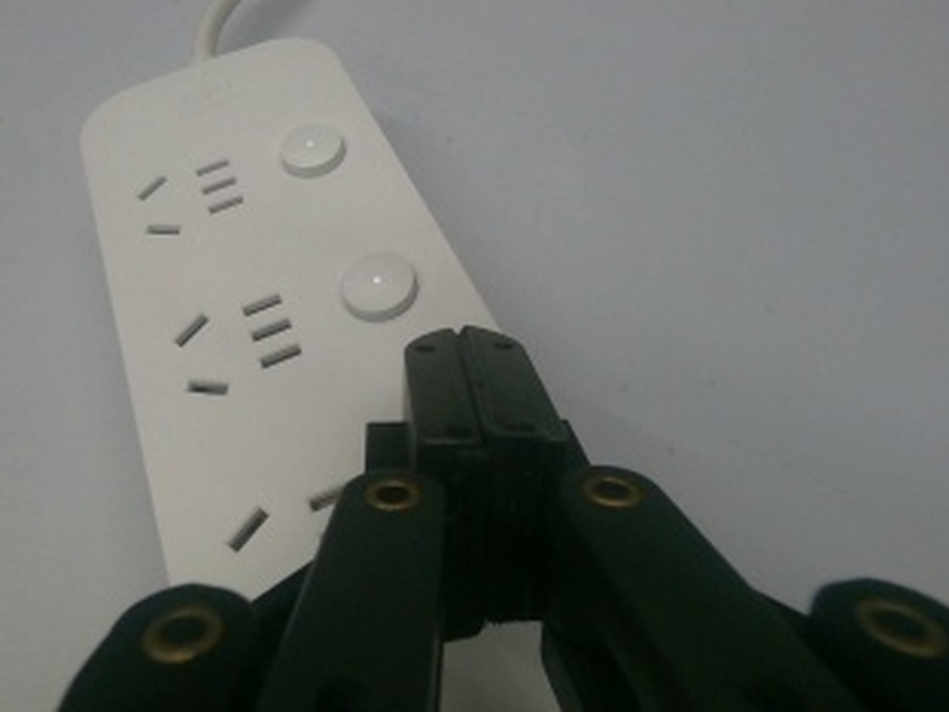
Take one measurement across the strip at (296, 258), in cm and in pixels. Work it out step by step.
Real size ≈ 6.9 cm
Edges: (126, 361), (415, 187)
Size in the image = √((415 - 126)² + (361 - 187)²) = 337 px
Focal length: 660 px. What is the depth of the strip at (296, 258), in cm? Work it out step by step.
Depth = focal length × real size / size in the image = 660 × 6.9 / 337 = 13.5 cm
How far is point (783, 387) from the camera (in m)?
0.141
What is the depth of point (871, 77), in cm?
18.8
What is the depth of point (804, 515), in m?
0.127
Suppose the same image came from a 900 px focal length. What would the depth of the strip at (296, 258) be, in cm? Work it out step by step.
Depth = focal length × real size / size in the image = 900 × 6.9 / 337 = 18.4 cm
